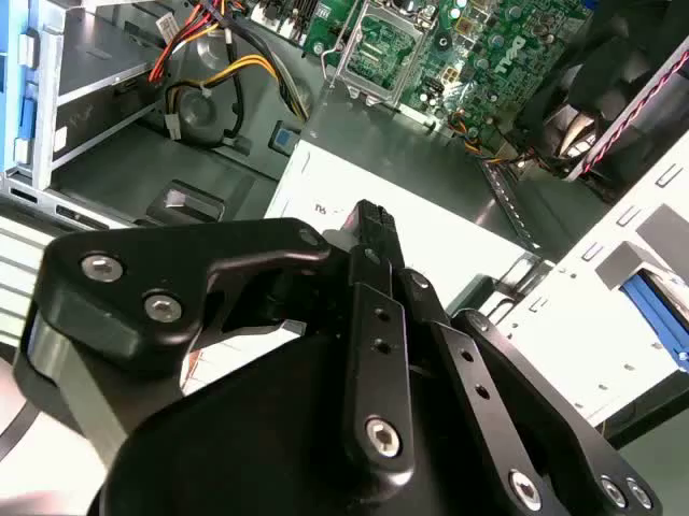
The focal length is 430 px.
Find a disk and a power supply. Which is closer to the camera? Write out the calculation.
Disk: at (657, 307), depth ≈ 33.0 cm
Power supply: at (452, 228), depth ≈ 21.6 cm
Comparison: 21.6 < 33.0
Closer to the camera: power supply
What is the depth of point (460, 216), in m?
0.213
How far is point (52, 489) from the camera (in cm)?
39.0
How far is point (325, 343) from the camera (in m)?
0.089
